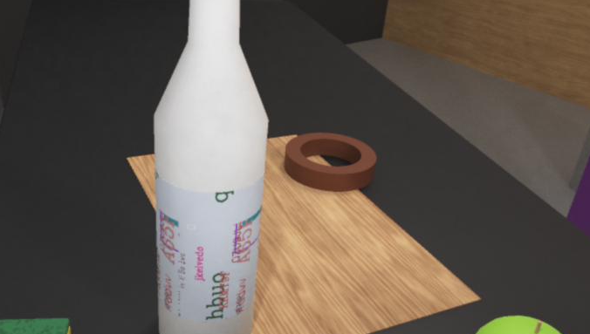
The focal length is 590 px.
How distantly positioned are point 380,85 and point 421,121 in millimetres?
159

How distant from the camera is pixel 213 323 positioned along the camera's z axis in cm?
43.2

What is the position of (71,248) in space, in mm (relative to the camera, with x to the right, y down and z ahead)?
(-214, 78, 558)

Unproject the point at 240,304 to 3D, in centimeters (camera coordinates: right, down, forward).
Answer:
(-4.1, 10.3, 43.9)

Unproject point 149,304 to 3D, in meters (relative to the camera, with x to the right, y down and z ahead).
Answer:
(-0.124, 0.118, 0.499)

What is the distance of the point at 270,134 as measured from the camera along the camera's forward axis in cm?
82.6

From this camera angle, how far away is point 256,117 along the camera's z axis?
0.38m

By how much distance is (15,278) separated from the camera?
0.51 m

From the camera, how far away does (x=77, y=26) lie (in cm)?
120.7

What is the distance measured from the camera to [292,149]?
73.4 cm

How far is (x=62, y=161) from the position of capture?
70.4 centimetres

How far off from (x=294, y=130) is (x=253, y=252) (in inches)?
17.10

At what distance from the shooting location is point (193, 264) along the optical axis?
0.41m

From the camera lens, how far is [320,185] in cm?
69.7

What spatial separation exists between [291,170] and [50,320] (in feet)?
1.15
